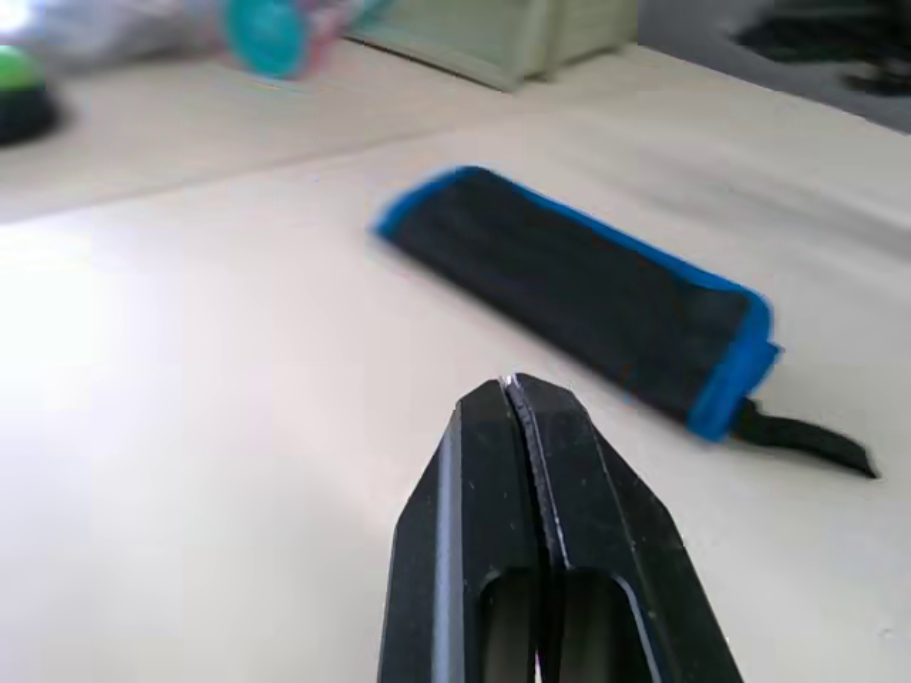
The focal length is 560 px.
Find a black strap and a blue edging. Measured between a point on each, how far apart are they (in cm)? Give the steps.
Black strap: pixel (755, 427), depth ≈ 20.5 cm
Blue edging: pixel (750, 355), depth ≈ 22.0 cm
Offset across the image ≈ 2.7 cm
Depth offset = 22.0 - 20.5 = 1.5 cm
Total distance = sqrt(offset across the image^2 + depth offset^2) = sqrt(2.7^2 + 1.5^2) = 3.1 cm
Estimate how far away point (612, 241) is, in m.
0.270
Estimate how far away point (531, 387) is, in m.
0.083
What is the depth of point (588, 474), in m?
0.067
